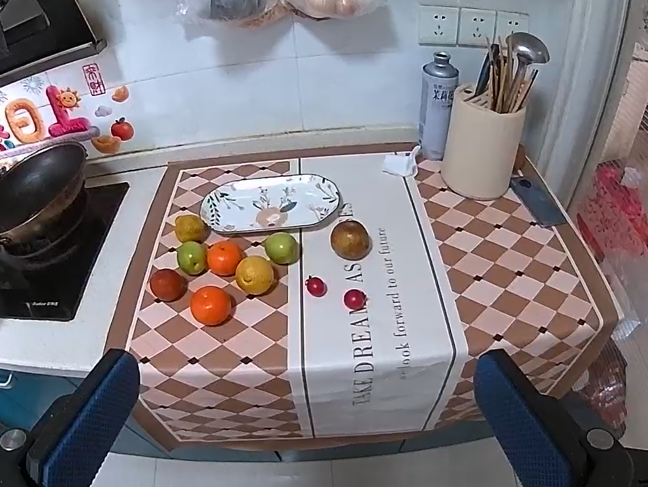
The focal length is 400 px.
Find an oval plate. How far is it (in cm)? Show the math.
Location: (300, 201)
Opposite edges: (200, 210), (339, 198)
Span in pixels = √((339 - 200)² + (210 - 198)²) = 140 px
Real span ≈ 28.3 cm
Depth = focal length × real span / span in pixels = 400 × 28.3 / 140 = 80.9 cm
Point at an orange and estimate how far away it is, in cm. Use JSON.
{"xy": [209, 304], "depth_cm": 62.0}
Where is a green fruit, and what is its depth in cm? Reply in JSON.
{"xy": [281, 248], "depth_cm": 69.6}
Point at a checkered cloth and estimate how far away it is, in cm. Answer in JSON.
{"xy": [216, 384], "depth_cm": 59.0}
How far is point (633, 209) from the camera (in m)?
1.19
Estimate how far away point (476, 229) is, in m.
0.74
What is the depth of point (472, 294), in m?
0.63
